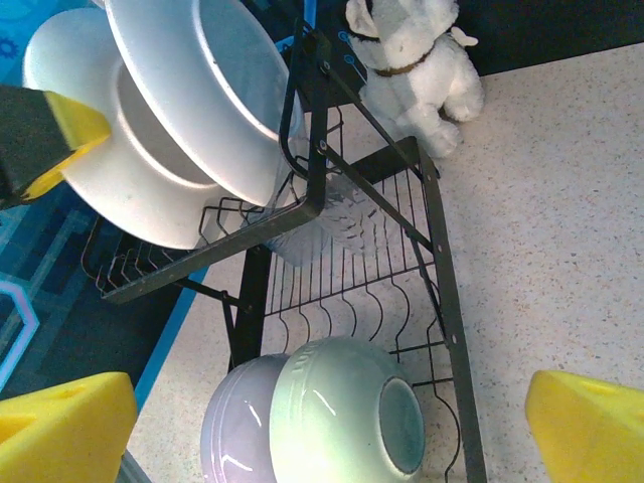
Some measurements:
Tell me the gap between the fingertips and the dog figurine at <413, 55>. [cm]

42.7

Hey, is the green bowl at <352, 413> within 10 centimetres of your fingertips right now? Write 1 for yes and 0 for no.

0

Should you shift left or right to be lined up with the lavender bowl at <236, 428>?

left

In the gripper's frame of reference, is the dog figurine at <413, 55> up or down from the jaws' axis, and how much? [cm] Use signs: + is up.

6.9

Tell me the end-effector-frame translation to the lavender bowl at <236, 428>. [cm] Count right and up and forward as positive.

[-7.2, -19.9, 14.9]

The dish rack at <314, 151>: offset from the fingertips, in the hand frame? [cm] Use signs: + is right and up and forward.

[-0.8, 1.1, 19.9]

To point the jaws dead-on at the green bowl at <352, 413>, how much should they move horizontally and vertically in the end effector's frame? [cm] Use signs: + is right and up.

[1.8, -15.4]

